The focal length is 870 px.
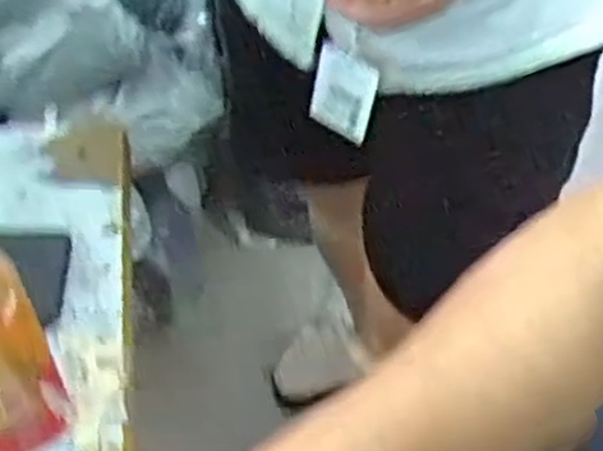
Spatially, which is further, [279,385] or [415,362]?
[279,385]

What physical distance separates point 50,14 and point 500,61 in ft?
2.108

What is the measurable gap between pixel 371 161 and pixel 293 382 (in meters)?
0.647

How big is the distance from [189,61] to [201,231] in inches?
12.41

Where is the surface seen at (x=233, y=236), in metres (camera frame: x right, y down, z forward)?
(-0.122, 0.021, 1.553)

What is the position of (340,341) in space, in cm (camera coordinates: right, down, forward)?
(6.4, 19.2, 143.5)

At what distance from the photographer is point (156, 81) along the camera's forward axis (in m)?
1.298

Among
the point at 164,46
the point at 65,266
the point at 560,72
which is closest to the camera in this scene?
the point at 65,266

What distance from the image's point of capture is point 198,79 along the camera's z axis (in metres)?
1.359

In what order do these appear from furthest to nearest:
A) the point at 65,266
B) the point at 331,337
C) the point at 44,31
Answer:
the point at 331,337 → the point at 44,31 → the point at 65,266

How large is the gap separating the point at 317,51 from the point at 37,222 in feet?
0.873

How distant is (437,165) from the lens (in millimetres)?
813

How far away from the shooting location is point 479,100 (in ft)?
2.430

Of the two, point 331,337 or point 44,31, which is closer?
point 44,31

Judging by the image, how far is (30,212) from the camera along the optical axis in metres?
0.659

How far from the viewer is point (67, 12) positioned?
1124 millimetres

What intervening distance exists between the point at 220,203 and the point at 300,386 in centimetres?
35.0

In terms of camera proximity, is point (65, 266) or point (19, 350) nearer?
point (19, 350)

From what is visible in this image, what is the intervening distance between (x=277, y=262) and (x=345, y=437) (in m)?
1.300

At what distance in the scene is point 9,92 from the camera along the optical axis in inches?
48.39

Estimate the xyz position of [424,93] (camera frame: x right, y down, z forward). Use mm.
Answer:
(103, -110, 728)

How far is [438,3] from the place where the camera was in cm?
59.5

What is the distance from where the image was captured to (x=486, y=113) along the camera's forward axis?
2.490ft
